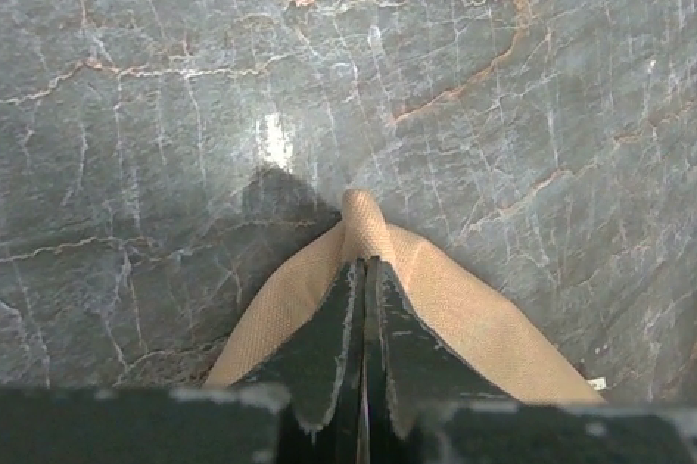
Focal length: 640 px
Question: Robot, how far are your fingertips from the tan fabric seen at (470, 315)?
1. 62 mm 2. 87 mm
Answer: 1.

